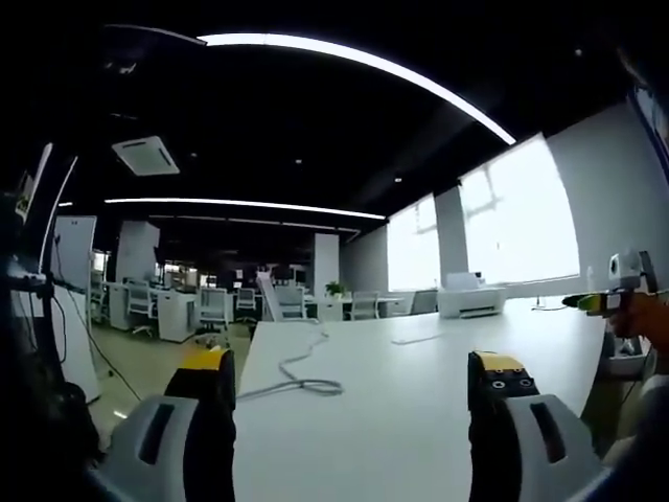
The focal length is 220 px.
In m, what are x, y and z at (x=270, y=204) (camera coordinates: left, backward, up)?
(1.443, -3.884, 0.897)

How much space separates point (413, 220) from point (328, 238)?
254.3cm

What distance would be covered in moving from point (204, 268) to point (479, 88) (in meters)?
5.866

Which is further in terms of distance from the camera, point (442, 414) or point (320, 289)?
point (320, 289)

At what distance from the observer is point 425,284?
3.904m

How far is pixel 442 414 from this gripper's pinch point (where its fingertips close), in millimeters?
227

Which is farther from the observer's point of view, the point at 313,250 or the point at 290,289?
the point at 313,250

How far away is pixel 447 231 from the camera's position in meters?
3.369

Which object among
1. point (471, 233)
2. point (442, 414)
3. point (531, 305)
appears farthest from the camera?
point (471, 233)

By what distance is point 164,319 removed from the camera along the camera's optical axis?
2302mm

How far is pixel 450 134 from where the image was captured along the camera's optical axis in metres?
2.332

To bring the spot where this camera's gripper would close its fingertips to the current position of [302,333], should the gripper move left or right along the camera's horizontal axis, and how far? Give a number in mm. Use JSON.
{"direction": "left", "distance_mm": 182}

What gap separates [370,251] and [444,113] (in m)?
4.161

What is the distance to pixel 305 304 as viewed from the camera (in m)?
3.316

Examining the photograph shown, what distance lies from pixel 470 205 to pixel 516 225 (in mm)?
888

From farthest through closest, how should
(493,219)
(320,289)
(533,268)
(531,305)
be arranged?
(320,289), (493,219), (533,268), (531,305)

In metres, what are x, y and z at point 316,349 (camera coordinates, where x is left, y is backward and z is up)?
(0.092, -0.601, -0.288)

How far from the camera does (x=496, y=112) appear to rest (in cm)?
172.4

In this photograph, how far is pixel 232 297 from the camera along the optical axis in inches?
191.09

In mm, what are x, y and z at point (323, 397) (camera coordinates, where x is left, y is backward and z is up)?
(38, -293, -231)

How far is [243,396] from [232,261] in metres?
5.242

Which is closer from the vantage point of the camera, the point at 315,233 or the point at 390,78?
the point at 390,78

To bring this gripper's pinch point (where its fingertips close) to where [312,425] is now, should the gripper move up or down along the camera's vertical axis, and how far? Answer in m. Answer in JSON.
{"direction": "down", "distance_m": 0.165}

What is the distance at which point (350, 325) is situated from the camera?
1081 millimetres

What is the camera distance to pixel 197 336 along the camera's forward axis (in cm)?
284.7

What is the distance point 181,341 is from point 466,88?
4866mm

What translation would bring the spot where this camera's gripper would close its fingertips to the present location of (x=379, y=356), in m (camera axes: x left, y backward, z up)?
(-0.089, -0.410, -0.225)
